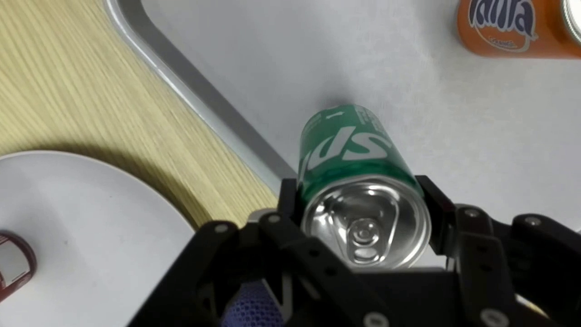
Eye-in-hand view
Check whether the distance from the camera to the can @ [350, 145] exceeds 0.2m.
no

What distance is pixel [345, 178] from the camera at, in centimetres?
~13.6cm

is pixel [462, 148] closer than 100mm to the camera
no

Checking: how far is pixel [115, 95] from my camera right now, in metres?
~0.262m

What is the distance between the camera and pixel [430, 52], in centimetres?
~23.5cm

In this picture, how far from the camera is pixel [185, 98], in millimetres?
~241mm

